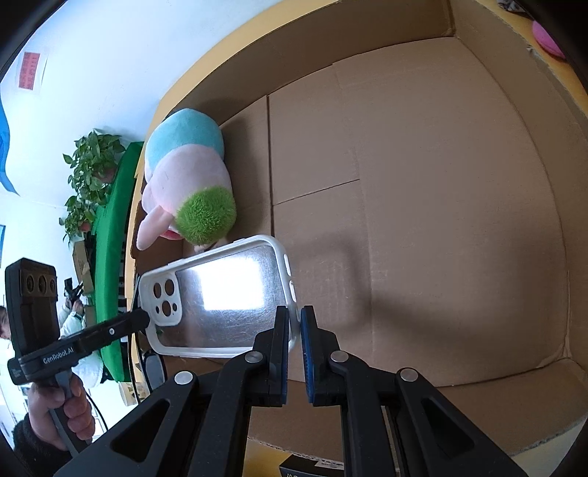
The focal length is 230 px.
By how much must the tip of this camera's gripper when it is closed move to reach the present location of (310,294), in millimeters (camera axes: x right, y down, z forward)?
(17, 1, 68)

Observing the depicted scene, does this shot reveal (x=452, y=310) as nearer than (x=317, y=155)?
Yes

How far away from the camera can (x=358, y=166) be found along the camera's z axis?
7.14 inches

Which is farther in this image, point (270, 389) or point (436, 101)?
point (436, 101)

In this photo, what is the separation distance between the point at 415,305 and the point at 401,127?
14.9 centimetres

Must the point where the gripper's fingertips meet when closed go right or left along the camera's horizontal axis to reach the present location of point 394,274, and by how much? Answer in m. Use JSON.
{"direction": "right", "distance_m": 0.078}

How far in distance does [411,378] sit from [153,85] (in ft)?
3.343

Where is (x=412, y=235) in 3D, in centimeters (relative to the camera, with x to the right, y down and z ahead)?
(9.2, -1.3, 15.2)

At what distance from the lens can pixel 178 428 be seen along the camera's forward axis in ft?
0.142

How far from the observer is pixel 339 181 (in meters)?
0.191

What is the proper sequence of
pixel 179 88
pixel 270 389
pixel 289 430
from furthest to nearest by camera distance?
pixel 179 88
pixel 289 430
pixel 270 389

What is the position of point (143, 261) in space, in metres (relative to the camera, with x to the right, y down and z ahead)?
(-0.190, 0.012, 0.250)

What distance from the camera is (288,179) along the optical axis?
22.4 centimetres

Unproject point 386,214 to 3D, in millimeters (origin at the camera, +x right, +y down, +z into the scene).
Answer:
(76, -30, 165)

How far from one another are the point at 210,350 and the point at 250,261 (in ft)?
0.270

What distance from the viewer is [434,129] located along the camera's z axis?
0.142m

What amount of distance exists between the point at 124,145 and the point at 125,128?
11.6cm

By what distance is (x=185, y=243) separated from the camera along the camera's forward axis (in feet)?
1.025

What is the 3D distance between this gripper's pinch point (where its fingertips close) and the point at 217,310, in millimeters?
66

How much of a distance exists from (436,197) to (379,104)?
0.107 meters

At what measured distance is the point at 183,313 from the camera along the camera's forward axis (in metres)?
0.176

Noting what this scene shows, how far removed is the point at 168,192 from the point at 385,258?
0.694 ft

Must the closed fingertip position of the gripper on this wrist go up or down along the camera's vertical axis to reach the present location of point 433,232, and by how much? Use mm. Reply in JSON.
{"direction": "up", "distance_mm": 51}

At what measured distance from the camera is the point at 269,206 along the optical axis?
234 mm

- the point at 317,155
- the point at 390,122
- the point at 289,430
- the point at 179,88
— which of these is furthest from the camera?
the point at 179,88

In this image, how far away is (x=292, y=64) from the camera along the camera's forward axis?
0.189 meters

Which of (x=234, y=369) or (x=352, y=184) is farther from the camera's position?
(x=352, y=184)
